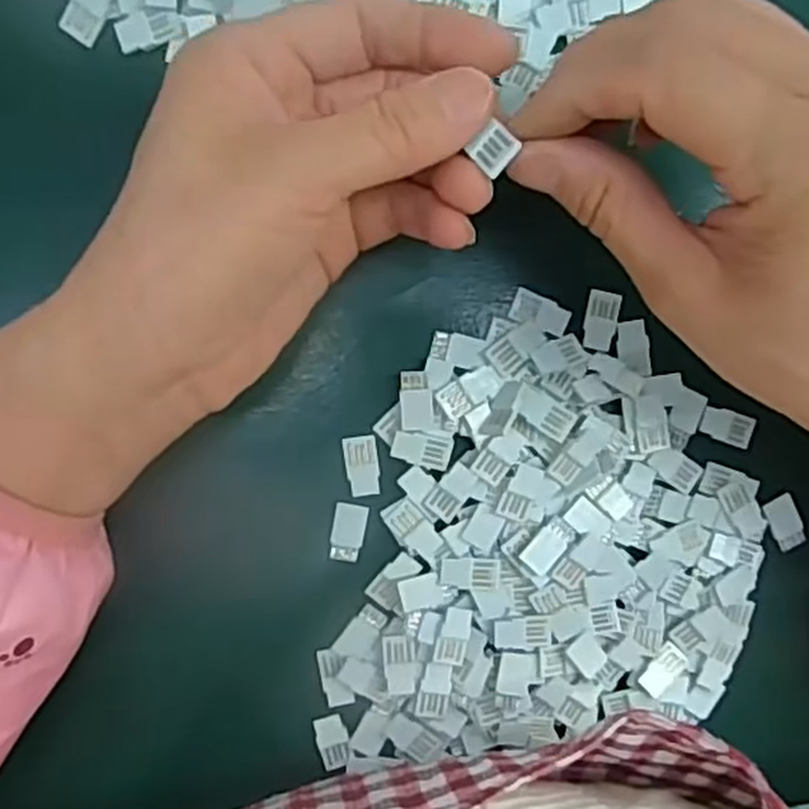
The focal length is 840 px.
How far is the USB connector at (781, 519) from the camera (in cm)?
31.5
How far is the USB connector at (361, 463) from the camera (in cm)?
29.5
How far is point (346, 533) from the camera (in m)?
0.295
